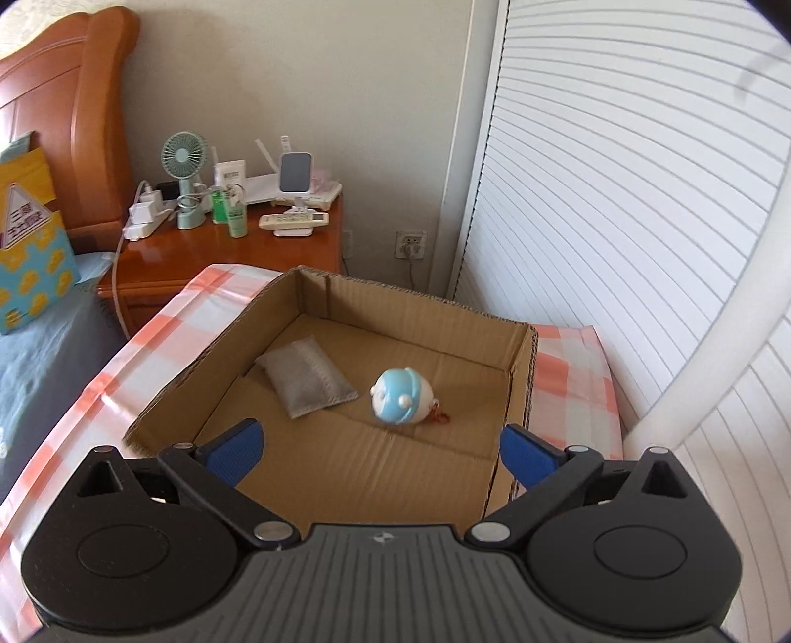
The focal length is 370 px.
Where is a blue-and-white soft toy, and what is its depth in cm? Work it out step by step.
Location: (402, 396)
Endpoints: (371, 398), (433, 394)
Span in pixels = sqrt((433 - 371)^2 + (398 - 394)^2) = 62 px
True span ≈ 4.9 cm
Distance = focal length * true span / span in pixels = 370 * 4.9 / 62 = 29.2 cm
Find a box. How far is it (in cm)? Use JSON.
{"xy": [330, 465], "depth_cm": 27.2}
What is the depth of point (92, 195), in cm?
58.6
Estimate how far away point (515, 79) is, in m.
0.57
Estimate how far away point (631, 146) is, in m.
0.32
